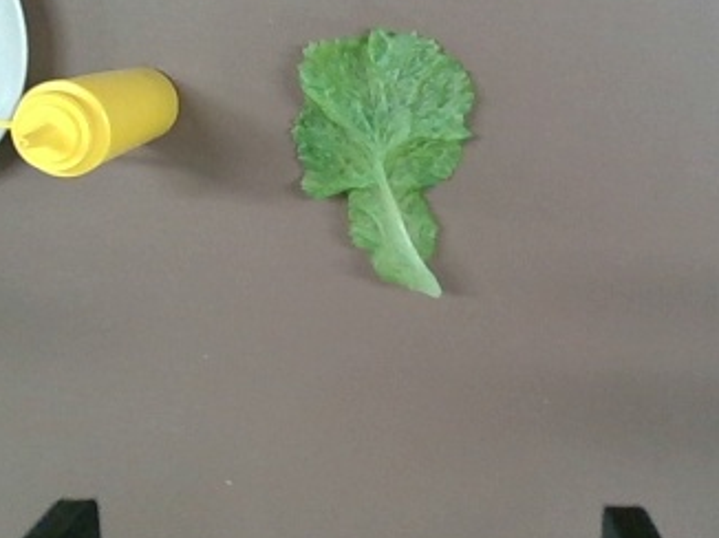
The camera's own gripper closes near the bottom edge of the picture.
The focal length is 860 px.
Input: Along the gripper's pointing direction, would the leaf at pixel (389, 100) lie beyond a 900 millimetres advance? (yes/no)
Output: No.
Input: Is my end effector aligned on the leaf at pixel (389, 100) inside 40 millimetres? (yes/no)
Output: No.
